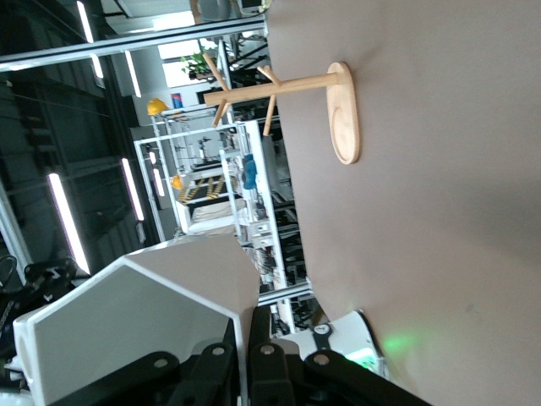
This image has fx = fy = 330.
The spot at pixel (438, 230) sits 47.7 centimetres from the camera.
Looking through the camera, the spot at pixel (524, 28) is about 28.9 centimetres away.
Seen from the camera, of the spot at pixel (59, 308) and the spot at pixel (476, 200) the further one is the spot at pixel (476, 200).
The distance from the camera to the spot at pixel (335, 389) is 9.8 centimetres.
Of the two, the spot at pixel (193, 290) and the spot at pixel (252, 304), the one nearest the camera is the spot at pixel (193, 290).
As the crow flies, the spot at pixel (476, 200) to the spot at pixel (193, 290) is 37.7 centimetres.
